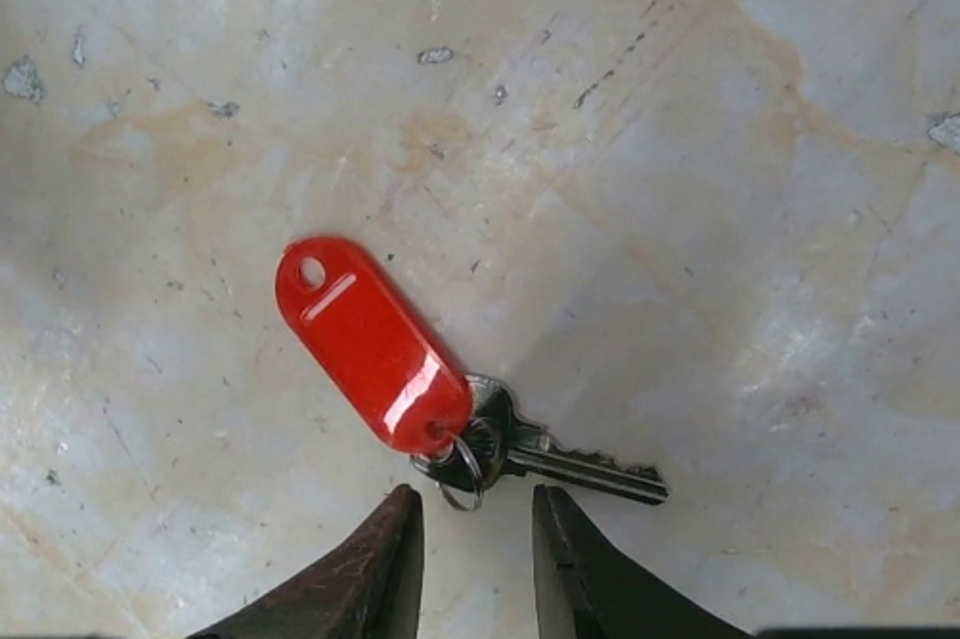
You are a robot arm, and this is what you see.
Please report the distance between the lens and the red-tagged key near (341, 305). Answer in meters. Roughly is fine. Around 0.15 meters
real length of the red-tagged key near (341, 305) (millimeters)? Around 49 millimeters
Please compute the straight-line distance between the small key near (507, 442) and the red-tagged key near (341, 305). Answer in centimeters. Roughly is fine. Around 4 centimeters
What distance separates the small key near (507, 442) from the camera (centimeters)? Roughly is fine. Around 15 centimeters
